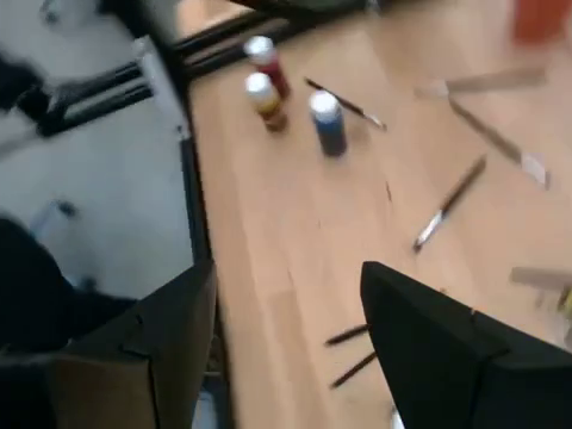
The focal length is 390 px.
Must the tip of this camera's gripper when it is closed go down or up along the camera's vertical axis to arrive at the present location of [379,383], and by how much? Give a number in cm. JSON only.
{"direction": "down", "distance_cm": 15.7}

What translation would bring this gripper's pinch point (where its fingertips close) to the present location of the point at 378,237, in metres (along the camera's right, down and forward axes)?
(0.104, 0.009, 0.350)

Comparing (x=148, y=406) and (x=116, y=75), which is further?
(x=116, y=75)

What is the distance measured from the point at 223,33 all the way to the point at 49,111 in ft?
1.06

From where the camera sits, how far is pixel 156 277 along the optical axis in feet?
4.78

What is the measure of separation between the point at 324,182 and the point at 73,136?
69.61 inches

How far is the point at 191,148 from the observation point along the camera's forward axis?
1.877ft

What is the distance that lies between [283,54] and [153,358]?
594 mm

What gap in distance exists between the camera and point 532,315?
0.40m

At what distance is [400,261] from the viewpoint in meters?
0.44

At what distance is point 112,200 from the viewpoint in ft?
5.36

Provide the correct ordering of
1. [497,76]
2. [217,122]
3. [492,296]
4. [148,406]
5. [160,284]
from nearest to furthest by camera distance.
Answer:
[148,406] → [492,296] → [497,76] → [217,122] → [160,284]

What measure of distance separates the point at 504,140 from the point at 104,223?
5.072ft

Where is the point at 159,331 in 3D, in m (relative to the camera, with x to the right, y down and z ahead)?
(-0.022, 0.020, 0.064)

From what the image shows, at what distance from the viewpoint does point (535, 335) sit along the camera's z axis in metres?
0.39

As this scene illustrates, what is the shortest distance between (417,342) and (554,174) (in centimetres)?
44.9

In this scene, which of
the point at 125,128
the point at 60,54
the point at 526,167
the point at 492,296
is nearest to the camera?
the point at 492,296

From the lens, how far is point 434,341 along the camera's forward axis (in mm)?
74

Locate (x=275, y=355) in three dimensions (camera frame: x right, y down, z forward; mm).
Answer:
(-12, 161, 443)

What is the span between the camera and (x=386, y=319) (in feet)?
0.30

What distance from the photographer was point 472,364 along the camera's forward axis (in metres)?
0.06

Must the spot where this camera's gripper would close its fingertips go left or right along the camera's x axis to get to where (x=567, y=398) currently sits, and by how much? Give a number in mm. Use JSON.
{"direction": "right", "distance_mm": 31}

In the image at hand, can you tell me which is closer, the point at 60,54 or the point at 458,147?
the point at 458,147

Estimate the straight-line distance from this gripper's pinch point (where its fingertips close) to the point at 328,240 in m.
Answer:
0.37

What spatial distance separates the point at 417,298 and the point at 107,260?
5.416 feet

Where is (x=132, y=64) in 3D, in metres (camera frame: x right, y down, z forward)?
(-0.264, -0.258, 0.644)
